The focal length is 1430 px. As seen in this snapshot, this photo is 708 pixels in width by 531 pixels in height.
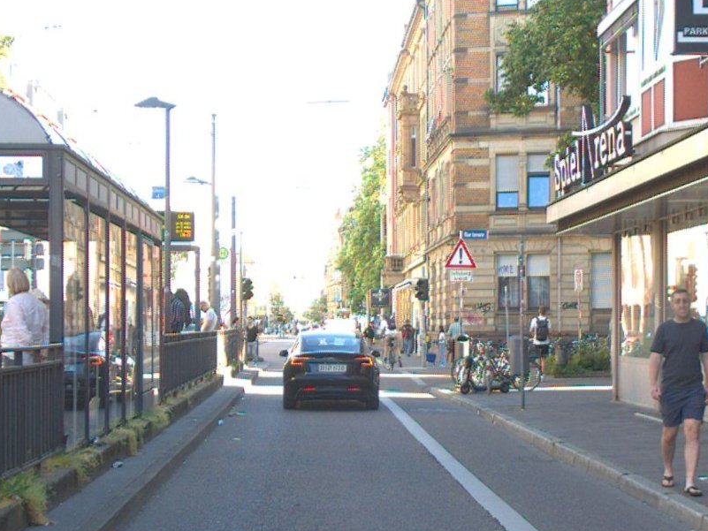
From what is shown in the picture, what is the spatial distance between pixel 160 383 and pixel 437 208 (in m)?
45.3

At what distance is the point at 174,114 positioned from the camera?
75.8ft

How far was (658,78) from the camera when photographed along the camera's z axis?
2135cm

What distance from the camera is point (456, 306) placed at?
55.5 m

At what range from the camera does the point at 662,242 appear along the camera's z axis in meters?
23.0

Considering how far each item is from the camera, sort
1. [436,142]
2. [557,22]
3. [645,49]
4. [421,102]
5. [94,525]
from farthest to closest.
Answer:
[421,102] > [436,142] > [557,22] > [645,49] > [94,525]

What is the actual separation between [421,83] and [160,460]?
57336 millimetres

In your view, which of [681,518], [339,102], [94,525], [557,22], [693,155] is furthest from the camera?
[339,102]

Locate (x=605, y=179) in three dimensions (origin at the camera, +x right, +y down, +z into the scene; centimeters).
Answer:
(421, -136, 2403)

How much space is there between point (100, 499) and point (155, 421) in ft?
19.5

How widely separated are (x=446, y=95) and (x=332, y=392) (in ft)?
113

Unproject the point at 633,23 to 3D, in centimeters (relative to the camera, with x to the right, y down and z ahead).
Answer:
(464, -383, 2391)

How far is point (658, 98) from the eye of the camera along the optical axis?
21.4 metres

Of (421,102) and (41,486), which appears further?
(421,102)

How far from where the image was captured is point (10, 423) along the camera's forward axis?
31.7 feet

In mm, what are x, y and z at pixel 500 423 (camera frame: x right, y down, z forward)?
(2448, 2527, 23784)

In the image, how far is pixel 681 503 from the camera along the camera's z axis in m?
12.3

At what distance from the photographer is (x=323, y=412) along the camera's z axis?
2670 centimetres

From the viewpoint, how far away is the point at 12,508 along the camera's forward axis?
9119 mm

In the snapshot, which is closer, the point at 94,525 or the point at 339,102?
the point at 94,525

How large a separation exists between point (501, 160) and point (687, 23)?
128ft

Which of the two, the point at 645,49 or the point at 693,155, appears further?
the point at 645,49

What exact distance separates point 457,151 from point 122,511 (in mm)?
45576
